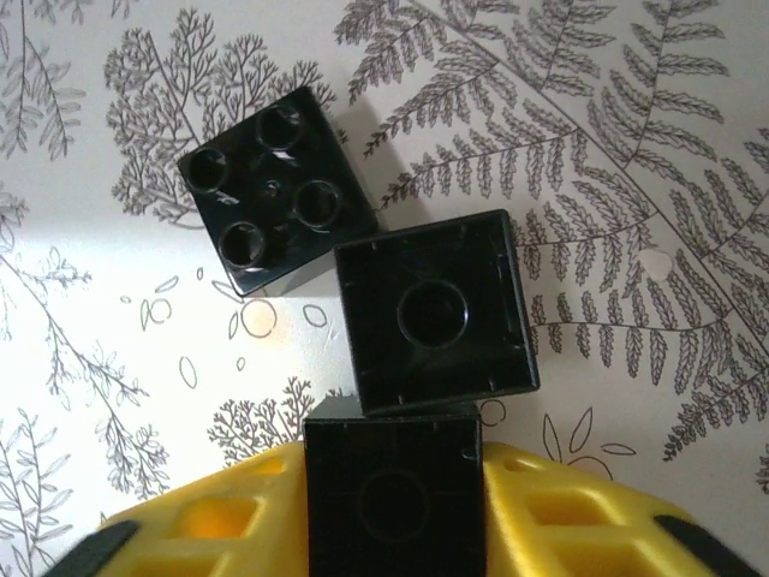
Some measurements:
Starting at the studs-up brick at column 279, row 192 in the picture, which direction, right or left, leads horizontally to the upside-down brick at column 433, row 310? Right
If you index the photo as a matrix with rows counted from the top, does the studs-up brick at column 279, row 192 sit in an earlier row than the black brick at column 394, row 505? Yes
After an up-down flip of the picture, where would the upside-down brick at column 433, row 310 sit relative to the studs-up brick at column 279, row 192: right or left? Right
